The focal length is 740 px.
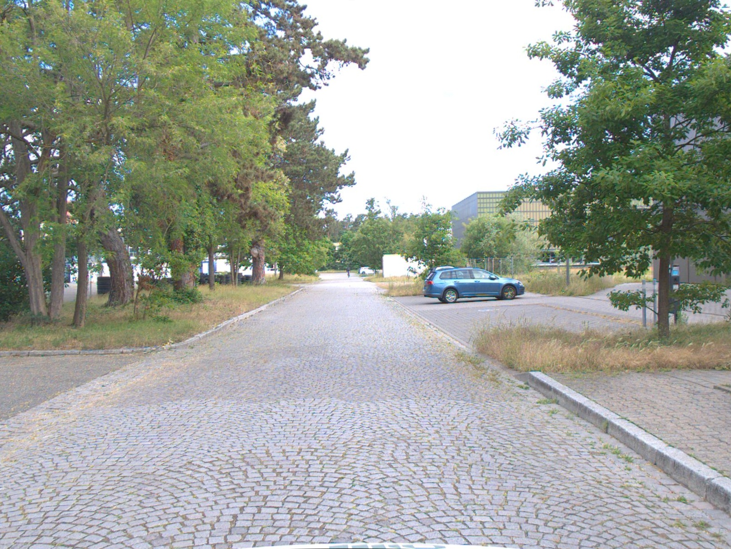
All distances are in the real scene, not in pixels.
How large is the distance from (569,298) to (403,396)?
22935 mm

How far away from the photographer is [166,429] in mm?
7264

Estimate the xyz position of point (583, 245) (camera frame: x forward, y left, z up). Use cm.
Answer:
(1206, -354, 44)

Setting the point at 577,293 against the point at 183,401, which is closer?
the point at 183,401

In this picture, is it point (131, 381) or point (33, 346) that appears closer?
point (131, 381)

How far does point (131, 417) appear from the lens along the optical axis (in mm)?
7949

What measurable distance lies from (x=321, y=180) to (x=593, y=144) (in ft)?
127

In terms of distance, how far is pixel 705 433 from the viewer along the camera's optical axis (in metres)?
6.41

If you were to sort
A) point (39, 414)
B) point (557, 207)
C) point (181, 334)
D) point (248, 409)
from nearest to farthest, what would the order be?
point (248, 409) → point (39, 414) → point (557, 207) → point (181, 334)

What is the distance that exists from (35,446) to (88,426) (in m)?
0.83

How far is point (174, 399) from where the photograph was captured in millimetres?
8953

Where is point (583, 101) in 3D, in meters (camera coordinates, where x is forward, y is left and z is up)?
(11.23, -3.29, 2.48)

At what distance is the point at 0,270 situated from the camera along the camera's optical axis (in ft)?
57.4

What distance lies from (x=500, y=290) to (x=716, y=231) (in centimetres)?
2093

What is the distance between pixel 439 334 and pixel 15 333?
974 centimetres

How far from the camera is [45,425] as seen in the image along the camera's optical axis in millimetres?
7983

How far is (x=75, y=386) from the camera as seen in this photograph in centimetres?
1060

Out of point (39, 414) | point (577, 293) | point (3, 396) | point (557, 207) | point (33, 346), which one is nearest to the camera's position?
point (39, 414)

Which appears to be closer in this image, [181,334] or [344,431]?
[344,431]

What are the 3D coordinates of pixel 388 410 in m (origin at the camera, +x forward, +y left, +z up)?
(8.03, -0.25, -1.40)

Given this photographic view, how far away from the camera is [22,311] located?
58.4ft

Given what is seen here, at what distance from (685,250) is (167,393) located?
26.1 feet

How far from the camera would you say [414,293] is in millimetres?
42644
